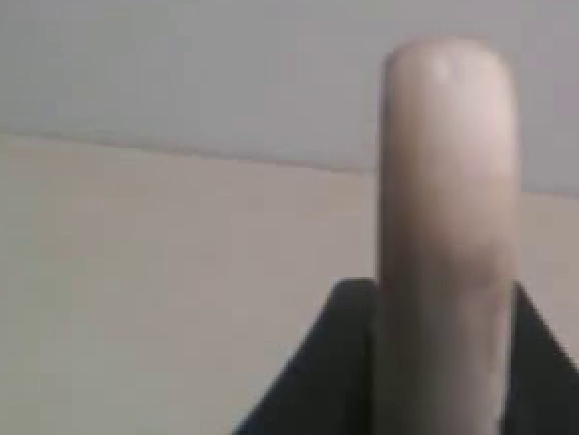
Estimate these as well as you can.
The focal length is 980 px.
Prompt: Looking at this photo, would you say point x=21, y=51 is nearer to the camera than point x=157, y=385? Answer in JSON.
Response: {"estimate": false}

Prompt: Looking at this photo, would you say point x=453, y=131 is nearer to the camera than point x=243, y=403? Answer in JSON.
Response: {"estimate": true}

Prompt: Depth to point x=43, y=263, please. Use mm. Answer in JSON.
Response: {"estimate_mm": 493}

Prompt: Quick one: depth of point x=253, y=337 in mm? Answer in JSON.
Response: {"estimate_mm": 440}

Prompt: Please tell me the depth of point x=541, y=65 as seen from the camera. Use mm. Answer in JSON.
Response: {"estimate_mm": 471}

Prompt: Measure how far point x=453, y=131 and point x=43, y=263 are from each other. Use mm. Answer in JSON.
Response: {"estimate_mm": 435}

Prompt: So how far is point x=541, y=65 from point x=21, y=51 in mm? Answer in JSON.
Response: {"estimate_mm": 283}

